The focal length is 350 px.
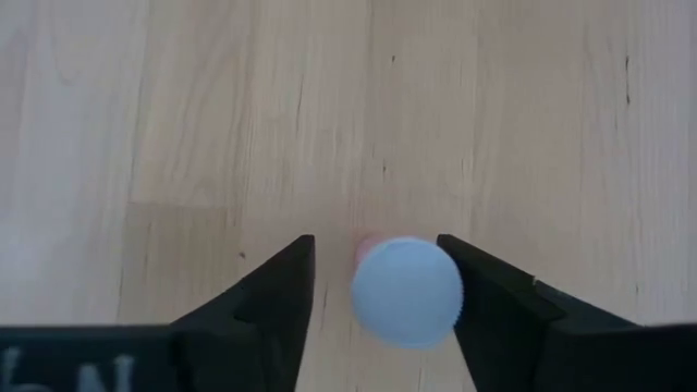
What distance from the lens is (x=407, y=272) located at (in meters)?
0.084

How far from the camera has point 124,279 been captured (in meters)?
0.145

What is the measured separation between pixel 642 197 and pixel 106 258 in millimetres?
227

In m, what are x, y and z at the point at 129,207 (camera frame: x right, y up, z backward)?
(-0.092, -0.005, -0.147)

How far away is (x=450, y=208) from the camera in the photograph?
0.148 m

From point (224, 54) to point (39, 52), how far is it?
0.080 meters

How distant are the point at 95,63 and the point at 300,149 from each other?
9.7cm

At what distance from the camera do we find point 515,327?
0.226 feet

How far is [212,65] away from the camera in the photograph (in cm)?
15.1

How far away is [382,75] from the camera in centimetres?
15.1

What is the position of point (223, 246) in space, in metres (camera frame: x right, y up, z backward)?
(-0.051, -0.022, -0.146)

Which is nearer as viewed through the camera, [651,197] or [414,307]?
[414,307]

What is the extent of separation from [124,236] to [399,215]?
11.5 cm

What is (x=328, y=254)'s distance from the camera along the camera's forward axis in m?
0.146

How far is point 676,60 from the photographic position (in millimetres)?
152

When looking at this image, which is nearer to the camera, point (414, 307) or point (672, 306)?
point (414, 307)

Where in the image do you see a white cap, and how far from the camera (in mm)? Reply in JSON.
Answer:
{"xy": [406, 291], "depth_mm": 84}
